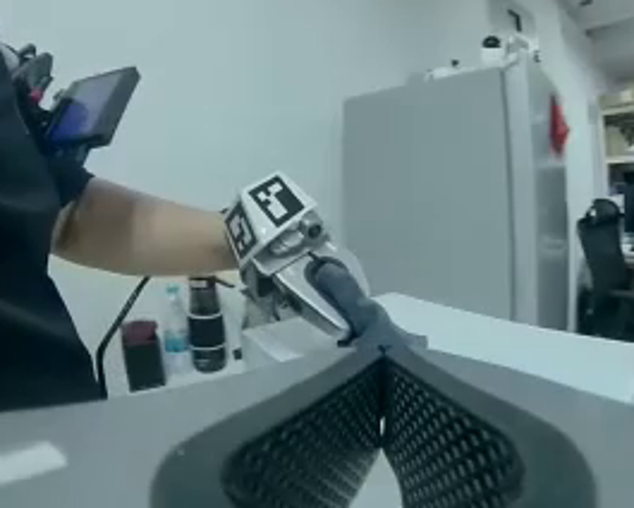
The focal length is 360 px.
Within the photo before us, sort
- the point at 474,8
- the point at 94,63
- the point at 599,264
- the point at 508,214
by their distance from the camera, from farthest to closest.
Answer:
the point at 599,264, the point at 474,8, the point at 94,63, the point at 508,214

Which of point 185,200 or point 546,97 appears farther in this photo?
point 185,200

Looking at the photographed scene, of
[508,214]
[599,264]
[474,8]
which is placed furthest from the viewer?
[599,264]

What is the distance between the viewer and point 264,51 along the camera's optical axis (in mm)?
1001

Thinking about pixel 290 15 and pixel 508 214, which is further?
pixel 290 15

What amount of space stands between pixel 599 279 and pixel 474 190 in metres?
1.55

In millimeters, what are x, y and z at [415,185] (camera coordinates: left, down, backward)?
(-243, -167, -873)

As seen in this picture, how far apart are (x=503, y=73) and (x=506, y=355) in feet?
1.98

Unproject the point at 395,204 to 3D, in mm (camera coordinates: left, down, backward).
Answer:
(-204, -125, -926)

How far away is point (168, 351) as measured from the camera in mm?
925

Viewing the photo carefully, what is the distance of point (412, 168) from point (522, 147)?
0.951 feet

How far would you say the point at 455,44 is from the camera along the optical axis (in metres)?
1.28

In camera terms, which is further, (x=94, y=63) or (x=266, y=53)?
(x=266, y=53)

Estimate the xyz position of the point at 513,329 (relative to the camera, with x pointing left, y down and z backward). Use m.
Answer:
(-0.262, 0.113, -0.456)

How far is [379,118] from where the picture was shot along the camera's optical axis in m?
0.93

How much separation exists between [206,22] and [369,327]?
97.7 cm

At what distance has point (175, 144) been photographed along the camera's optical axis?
0.92 m

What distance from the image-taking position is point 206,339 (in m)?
0.94

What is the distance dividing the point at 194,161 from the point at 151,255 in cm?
58.6

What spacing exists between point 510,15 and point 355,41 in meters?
0.82

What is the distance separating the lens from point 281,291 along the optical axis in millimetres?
405

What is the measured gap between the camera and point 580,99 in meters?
2.17

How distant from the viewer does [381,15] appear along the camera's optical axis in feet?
3.90
